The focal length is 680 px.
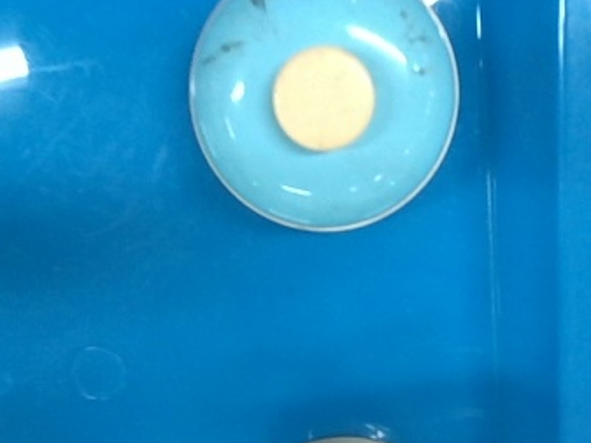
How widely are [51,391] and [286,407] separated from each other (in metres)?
0.068

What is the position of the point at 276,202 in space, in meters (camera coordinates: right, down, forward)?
(-0.004, -0.004, 0.151)

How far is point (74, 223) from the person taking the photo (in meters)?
0.187

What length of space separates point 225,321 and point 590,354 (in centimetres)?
9.7

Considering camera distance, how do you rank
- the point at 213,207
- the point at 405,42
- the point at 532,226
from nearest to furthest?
the point at 405,42
the point at 532,226
the point at 213,207

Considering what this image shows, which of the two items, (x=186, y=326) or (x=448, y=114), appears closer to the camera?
(x=448, y=114)

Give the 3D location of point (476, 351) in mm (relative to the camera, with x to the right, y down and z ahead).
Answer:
(51, 37, 186)

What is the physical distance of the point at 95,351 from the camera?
7.63 inches

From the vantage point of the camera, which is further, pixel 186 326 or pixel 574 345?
pixel 186 326

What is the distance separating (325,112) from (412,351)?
8.2 centimetres

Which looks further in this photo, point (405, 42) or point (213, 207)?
point (213, 207)

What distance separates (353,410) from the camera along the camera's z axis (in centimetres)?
19.3

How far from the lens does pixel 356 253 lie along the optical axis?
0.184 m

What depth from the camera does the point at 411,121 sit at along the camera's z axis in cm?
14.3

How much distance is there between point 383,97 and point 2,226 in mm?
112

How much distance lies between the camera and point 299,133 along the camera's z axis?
0.449 ft

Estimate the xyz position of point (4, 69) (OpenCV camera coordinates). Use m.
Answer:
(-0.073, -0.038, 0.181)

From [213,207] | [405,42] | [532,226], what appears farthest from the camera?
[213,207]

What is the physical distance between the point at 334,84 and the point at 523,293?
2.97 inches

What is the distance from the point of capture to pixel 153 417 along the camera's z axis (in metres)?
0.197

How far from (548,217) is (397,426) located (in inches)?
3.06

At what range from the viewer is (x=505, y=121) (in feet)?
0.547

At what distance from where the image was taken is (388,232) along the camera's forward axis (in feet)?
0.597
